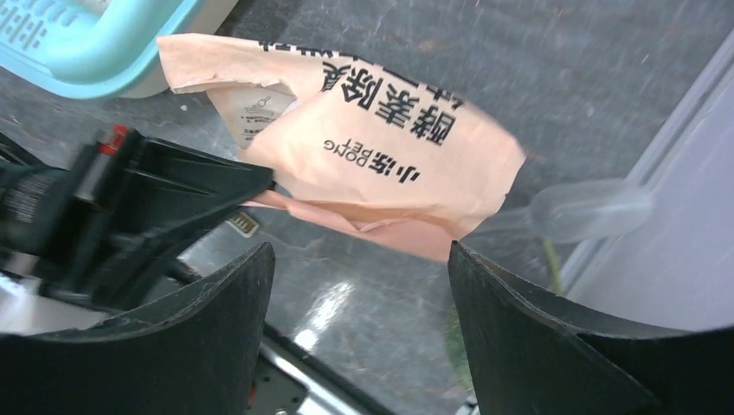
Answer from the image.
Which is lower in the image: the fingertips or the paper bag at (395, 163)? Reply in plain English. In the image, the fingertips appear lower than the paper bag at (395, 163).
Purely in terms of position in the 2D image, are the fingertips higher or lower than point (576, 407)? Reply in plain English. In the 2D image, the fingertips appear higher than point (576, 407).
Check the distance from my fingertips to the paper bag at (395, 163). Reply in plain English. Around 10.2 cm to the paper bag.
